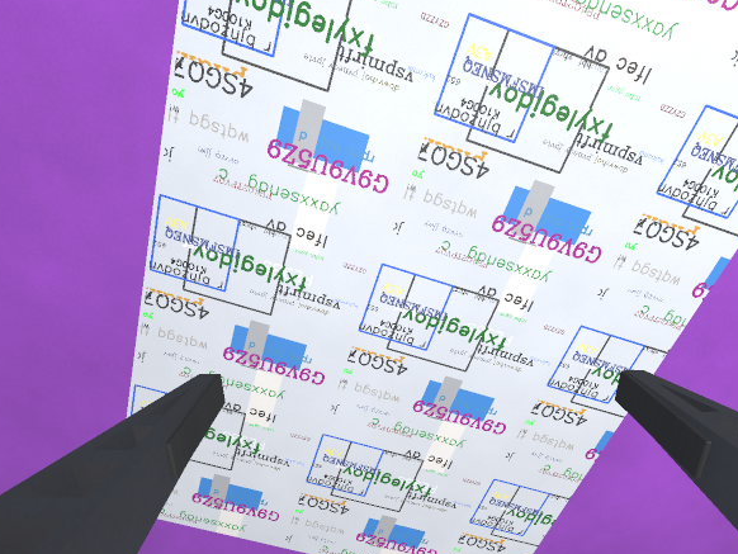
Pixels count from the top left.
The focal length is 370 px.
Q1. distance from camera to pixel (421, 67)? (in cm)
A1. About 12.1 centimeters.

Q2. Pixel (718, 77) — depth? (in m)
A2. Depth: 0.122 meters.

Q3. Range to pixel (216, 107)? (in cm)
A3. Estimated at 12.5 centimeters.

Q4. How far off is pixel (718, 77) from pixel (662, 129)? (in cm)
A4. Just about 2.1 centimeters.

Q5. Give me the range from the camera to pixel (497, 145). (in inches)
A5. The camera is 5.0 inches from pixel (497, 145).

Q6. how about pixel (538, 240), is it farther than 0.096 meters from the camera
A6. Yes

